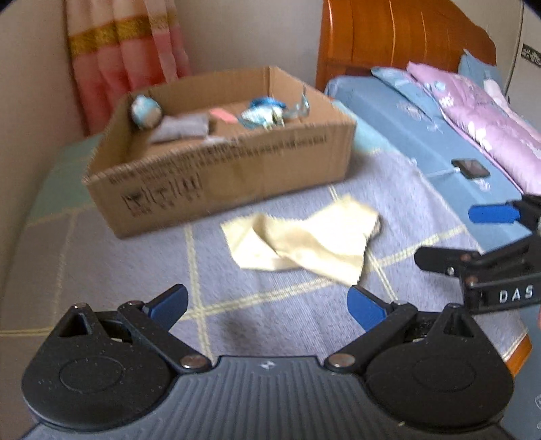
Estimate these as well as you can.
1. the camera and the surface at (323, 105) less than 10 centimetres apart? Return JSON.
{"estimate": false}
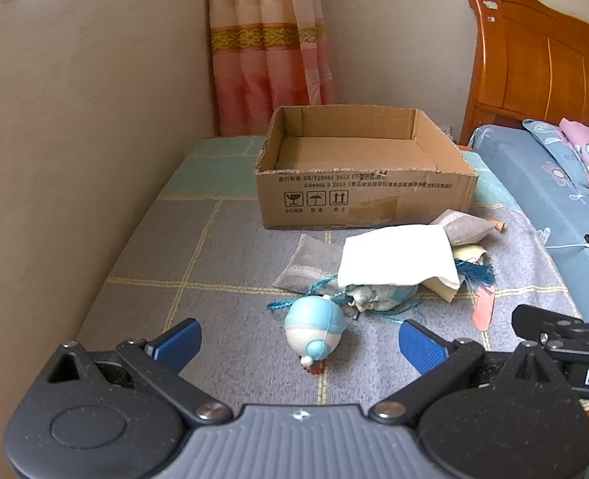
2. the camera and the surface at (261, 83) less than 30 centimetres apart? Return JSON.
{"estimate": false}
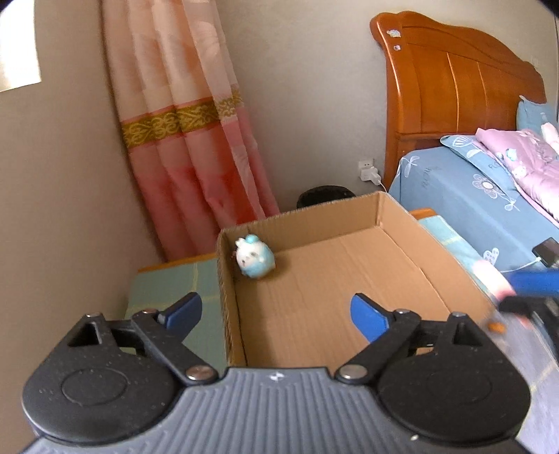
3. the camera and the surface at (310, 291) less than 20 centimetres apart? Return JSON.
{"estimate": false}
